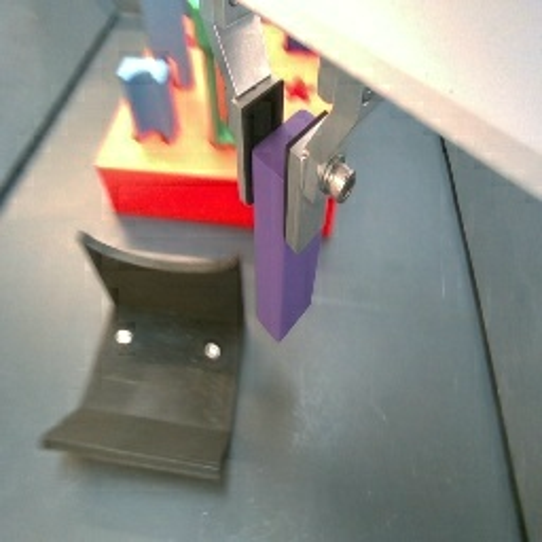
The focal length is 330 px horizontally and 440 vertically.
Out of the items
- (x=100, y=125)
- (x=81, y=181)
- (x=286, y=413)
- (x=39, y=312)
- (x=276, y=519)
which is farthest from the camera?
(x=100, y=125)

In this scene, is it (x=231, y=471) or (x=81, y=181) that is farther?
(x=81, y=181)

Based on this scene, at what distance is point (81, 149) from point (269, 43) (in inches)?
9.86

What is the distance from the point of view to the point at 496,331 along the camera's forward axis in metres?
0.276

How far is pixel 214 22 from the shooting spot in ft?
0.381

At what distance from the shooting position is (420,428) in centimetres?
25.4

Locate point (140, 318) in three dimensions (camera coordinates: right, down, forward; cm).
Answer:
(-10.8, 3.1, 28.7)

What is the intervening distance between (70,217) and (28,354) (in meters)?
0.119

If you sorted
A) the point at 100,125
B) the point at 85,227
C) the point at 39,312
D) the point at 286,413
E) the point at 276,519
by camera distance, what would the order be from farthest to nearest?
the point at 100,125 > the point at 85,227 > the point at 39,312 > the point at 286,413 > the point at 276,519

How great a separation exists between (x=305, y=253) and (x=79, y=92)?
42.6 centimetres

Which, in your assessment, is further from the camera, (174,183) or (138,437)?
(174,183)

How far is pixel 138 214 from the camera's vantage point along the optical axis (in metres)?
0.348

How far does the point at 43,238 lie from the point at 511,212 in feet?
1.496

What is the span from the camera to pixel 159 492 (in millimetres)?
234

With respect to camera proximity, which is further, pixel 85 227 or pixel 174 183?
pixel 85 227

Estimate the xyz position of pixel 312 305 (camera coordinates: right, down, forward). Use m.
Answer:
(0.043, 0.024, 0.302)

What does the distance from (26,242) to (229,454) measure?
26.4 centimetres

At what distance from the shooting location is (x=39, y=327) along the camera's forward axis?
0.291 metres

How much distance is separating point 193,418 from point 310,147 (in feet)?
0.632

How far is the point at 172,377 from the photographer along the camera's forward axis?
0.866 feet

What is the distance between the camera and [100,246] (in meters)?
0.247

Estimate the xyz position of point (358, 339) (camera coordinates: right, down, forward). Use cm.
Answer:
(8.2, 4.5, 28.7)

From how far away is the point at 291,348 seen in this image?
0.283 meters
